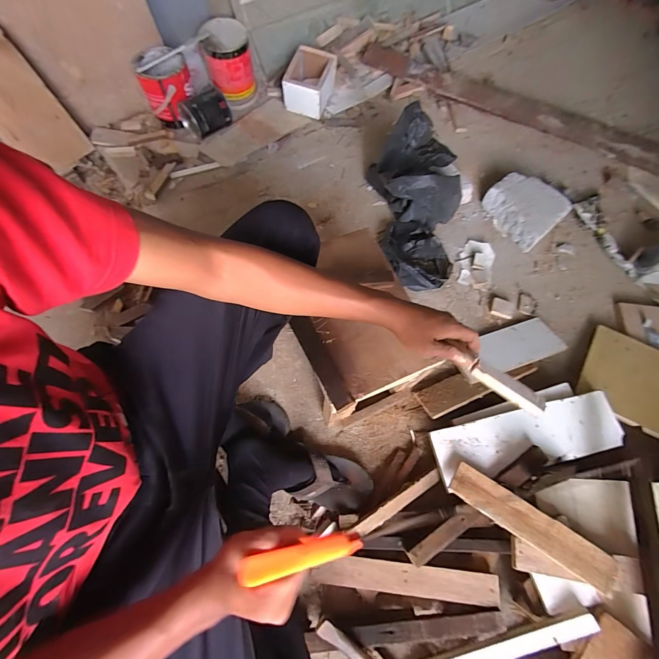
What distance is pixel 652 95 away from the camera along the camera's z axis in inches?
47.63

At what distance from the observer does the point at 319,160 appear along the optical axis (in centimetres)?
105.3

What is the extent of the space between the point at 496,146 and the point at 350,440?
41.99 inches

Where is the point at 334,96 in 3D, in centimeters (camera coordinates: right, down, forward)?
(1.8, -80.6, 117.4)

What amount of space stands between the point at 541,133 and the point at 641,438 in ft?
3.209

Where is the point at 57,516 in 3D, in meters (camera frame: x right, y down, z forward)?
(-0.205, 0.141, 0.256)

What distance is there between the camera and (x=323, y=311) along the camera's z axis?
1.484 feet

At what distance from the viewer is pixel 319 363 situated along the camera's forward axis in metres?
0.564

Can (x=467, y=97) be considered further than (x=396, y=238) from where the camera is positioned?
Yes

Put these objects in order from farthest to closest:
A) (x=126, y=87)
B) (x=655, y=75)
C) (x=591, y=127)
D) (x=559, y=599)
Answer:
(x=655, y=75) → (x=591, y=127) → (x=126, y=87) → (x=559, y=599)

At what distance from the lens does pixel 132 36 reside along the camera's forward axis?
3.169ft

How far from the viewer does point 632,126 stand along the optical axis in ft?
3.833

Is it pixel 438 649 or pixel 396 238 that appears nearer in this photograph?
pixel 438 649

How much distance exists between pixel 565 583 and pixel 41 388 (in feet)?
2.682

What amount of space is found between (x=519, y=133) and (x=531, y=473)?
1076mm

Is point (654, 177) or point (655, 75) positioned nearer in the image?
point (654, 177)

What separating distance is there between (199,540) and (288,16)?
4.807 feet

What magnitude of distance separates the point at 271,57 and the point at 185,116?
1.286 ft

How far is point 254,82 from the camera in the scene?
113.5cm

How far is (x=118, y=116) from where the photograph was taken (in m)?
1.067

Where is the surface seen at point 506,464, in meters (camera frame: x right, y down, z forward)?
(0.361, 0.274, 0.692)

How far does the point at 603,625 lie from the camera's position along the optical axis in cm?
56.7

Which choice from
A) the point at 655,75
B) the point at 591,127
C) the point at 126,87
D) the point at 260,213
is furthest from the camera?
the point at 655,75
